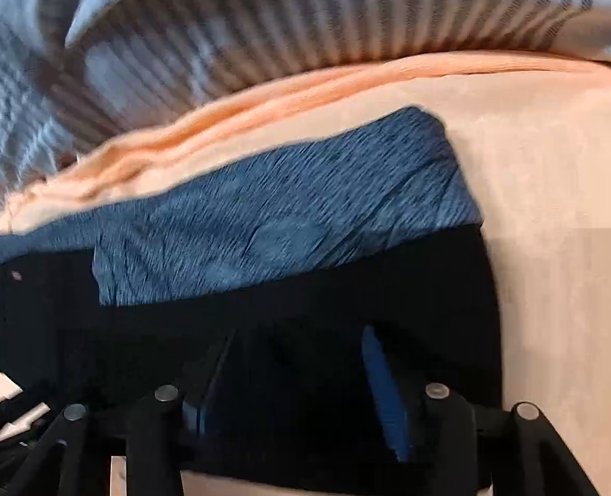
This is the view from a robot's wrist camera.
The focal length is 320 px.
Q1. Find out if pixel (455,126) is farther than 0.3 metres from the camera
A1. nope

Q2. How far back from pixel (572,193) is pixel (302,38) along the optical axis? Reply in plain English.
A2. How much farther pixel (302,38) is than pixel (572,193) from the camera: 0.047 metres.

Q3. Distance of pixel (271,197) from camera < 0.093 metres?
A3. nope

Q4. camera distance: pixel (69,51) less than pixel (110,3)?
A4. nope

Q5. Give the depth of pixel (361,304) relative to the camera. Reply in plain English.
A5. Looking through the camera, pixel (361,304) is about 0.141 metres away.

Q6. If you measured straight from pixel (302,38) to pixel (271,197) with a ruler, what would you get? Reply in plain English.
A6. The straight-line distance between pixel (302,38) and pixel (271,197) is 0.117 metres.

